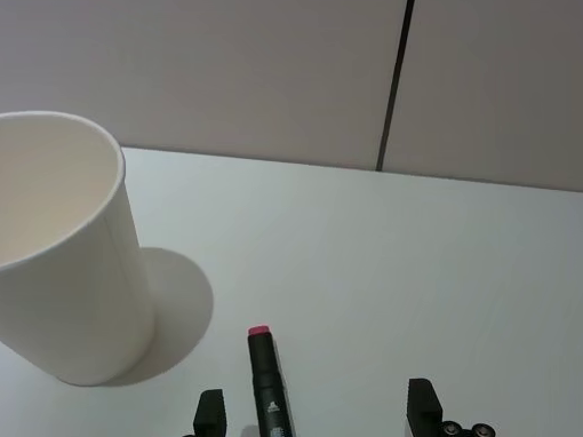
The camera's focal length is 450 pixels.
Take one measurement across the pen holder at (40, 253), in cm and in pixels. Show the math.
True size ~ 12.5 cm
Edge pixels: (48, 112), (48, 372)
Size in pixels = 372 - 112 = 260 px
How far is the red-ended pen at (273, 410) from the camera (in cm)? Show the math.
True size ~ 1.5 cm
Edge pixels: (257, 413), (288, 409)
Size in pixels = sqrt((288 - 257)**2 + (413 - 409)**2) = 31 px
Depth = focal length * true size / size in pixels = 450 * 1.5 / 31 = 21.8 cm
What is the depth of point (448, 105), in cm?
30.4
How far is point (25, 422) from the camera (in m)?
0.23
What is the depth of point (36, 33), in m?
0.29
